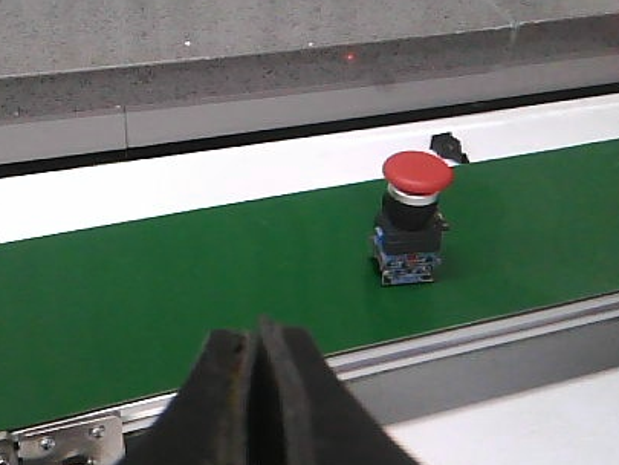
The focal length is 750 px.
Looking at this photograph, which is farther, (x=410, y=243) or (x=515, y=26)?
(x=515, y=26)

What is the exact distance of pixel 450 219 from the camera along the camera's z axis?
0.509 metres

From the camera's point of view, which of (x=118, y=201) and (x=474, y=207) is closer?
(x=474, y=207)

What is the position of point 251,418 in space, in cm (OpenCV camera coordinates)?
(-0.8, 2.5, 10.3)

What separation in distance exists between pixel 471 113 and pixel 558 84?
99 mm

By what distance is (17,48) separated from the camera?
0.627 metres

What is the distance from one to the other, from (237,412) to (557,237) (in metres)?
0.441

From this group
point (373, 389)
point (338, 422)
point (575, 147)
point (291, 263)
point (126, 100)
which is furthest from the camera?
point (126, 100)

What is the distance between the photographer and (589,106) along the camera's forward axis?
31.31 inches

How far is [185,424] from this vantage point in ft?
0.286

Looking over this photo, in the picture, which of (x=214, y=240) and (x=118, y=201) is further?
(x=118, y=201)

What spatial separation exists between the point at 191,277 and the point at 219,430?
1.218 ft

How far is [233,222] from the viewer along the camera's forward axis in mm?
497

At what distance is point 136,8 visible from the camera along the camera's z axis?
711 mm

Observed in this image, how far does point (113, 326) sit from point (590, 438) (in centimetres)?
28.6

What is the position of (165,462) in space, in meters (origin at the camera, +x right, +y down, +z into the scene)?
(-0.015, 0.024, 0.077)

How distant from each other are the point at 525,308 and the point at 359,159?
280 mm

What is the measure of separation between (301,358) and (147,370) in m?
0.303

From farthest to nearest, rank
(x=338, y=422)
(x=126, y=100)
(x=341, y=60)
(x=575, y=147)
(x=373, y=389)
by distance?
(x=341, y=60), (x=126, y=100), (x=575, y=147), (x=373, y=389), (x=338, y=422)

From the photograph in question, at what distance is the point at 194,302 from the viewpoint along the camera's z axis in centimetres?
43.5

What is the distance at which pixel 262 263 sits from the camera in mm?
465

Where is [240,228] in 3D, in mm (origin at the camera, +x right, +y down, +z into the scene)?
(-45, -2, 493)

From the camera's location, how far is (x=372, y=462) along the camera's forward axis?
79 millimetres
